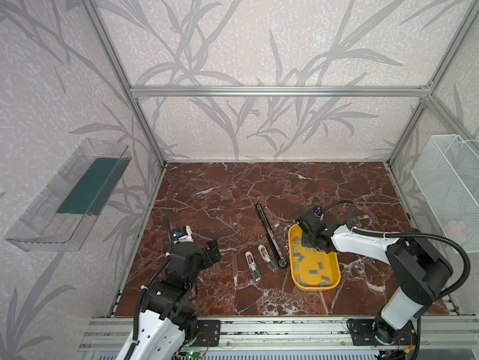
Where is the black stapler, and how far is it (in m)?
(274, 245), 0.917 m
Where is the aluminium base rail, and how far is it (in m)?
(97, 334), 0.767 m
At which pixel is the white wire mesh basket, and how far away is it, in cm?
(471, 218), 77.4 cm
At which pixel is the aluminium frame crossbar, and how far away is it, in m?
(134, 91), 0.951 m
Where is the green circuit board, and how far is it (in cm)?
(193, 353), 72.4 cm
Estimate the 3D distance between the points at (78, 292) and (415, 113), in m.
1.41
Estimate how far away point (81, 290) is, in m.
0.75
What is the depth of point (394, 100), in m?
1.02
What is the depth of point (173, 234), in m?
0.67
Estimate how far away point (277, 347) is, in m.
0.74
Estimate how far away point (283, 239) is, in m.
0.97
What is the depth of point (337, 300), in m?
0.82
